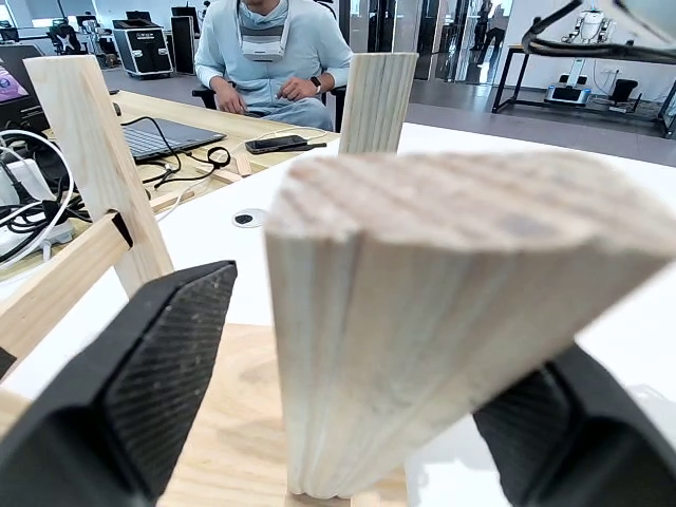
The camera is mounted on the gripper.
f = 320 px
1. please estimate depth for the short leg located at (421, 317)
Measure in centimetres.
The short leg located at (421, 317) sits 4.7 centimetres from the camera.
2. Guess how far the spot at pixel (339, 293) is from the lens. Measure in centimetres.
The estimated depth of the spot at pixel (339, 293) from the camera is 4.5 centimetres.
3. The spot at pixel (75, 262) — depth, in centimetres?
The camera is separated from the spot at pixel (75, 262) by 18.0 centimetres.
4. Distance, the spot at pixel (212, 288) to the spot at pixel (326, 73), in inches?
Measured point to point, the spot at pixel (212, 288) and the spot at pixel (326, 73) are 55.6 inches apart.
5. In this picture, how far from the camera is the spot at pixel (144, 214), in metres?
The spot at pixel (144, 214) sits 0.189 metres from the camera.
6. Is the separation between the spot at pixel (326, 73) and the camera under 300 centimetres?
Yes.
